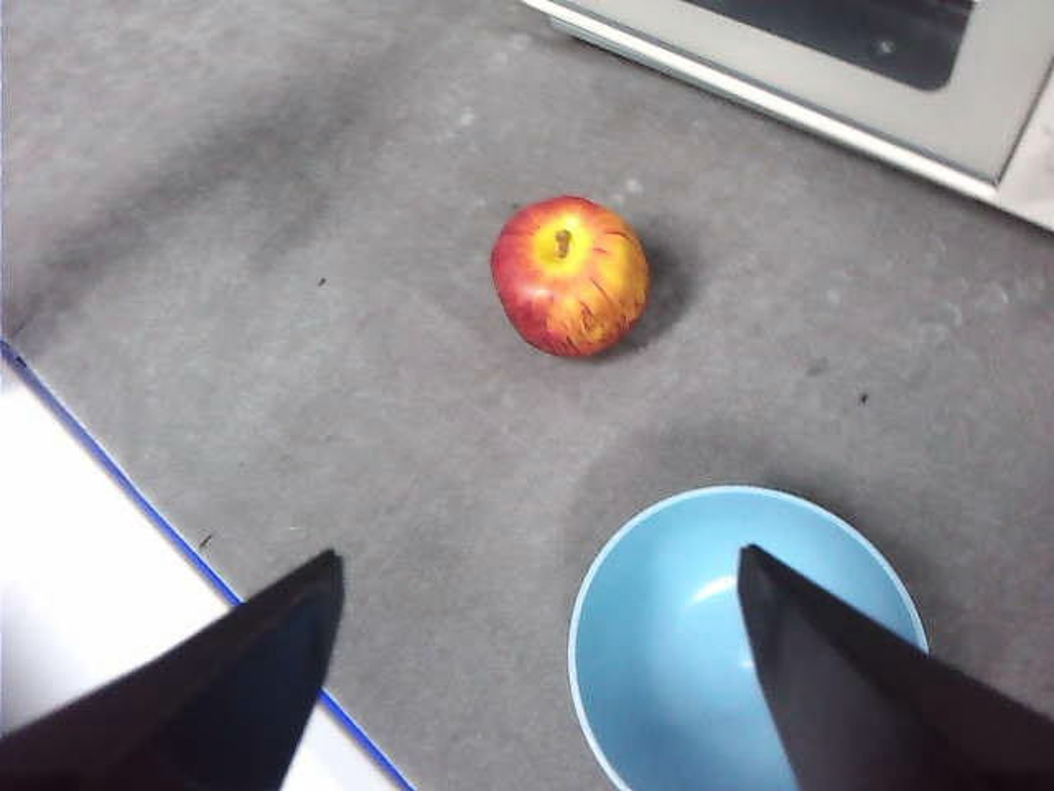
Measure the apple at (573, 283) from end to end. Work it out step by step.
Real size ≈ 7.4 cm
Endpoints: (546, 201), (596, 351)
Size in pixels = √((596 - 546)² + (351 - 201)²) = 158 px
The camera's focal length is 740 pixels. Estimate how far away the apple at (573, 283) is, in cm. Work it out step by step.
Distance from the camera = focal length × real size / size in pixels = 740 × 7.4 / 158 = 34.7 cm
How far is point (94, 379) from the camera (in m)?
0.447
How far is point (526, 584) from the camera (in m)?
0.340
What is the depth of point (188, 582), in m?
0.378
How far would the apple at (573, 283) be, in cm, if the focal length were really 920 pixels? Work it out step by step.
Distance from the camera = focal length × real size / size in pixels = 920 × 7.4 / 158 = 43.1 cm
